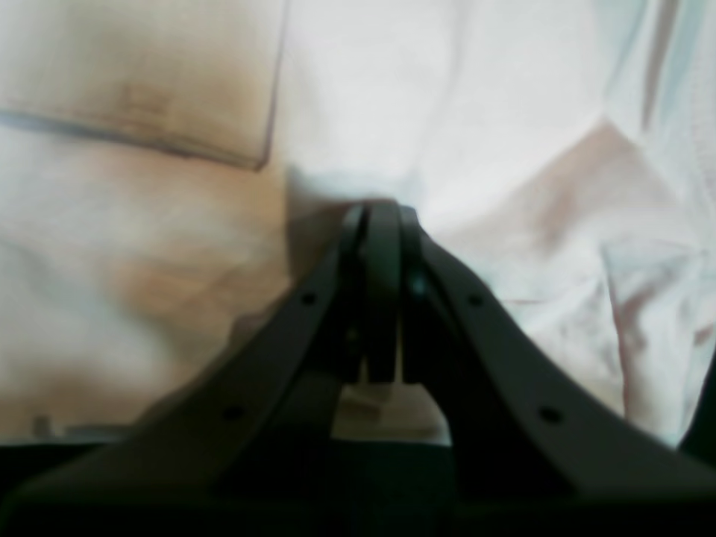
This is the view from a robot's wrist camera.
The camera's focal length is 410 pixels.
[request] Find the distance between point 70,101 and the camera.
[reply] 4.1 inches
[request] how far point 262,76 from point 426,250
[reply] 2.4 inches
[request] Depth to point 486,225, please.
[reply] 4.6 inches
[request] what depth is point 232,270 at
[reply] 4.8 inches
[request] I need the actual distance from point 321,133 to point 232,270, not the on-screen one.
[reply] 1.9 inches
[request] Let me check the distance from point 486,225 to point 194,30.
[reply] 3.6 inches
